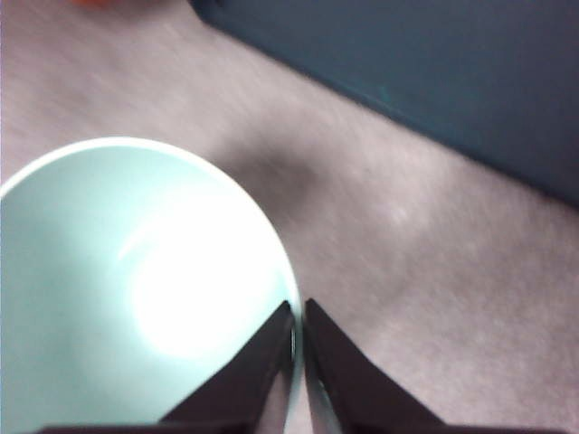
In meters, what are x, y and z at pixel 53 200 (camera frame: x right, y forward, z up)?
(-0.083, 0.140, 0.005)

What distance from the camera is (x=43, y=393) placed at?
0.15 metres

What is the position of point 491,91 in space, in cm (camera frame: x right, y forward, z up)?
(9.2, 19.3, 5.9)

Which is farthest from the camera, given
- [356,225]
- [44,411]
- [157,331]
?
[356,225]

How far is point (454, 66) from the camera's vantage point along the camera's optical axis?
19.8 centimetres

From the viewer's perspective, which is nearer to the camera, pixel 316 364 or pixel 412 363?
pixel 316 364

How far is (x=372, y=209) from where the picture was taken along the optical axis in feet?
0.64

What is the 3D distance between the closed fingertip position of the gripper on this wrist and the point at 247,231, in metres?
0.05

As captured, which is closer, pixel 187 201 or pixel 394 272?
pixel 187 201

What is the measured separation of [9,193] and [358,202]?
138 millimetres

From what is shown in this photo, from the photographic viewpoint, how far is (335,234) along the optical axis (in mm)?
197

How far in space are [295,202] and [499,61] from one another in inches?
4.66

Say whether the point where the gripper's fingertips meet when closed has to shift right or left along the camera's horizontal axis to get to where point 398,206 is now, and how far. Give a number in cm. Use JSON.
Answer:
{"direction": "right", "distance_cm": 4.7}

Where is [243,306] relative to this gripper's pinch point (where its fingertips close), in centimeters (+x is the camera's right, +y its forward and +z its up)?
(-2.3, 4.5, -0.8)

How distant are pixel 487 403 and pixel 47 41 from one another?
0.977 ft

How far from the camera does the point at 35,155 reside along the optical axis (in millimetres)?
226

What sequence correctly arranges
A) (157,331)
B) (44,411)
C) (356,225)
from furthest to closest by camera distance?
(356,225) → (157,331) → (44,411)

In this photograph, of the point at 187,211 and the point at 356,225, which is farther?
the point at 356,225

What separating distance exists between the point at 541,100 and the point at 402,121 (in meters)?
0.06

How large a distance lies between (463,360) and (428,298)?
0.03m

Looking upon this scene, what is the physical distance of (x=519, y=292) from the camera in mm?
181

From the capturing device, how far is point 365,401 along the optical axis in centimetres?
7.2

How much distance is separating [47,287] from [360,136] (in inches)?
5.89

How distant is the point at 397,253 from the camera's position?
19.1cm

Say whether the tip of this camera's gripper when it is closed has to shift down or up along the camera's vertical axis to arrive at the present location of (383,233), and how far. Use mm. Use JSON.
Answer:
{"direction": "up", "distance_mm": 21}

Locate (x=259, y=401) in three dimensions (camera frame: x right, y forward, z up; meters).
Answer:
(-0.007, 0.073, -0.033)

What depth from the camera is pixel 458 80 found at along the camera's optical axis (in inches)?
7.75
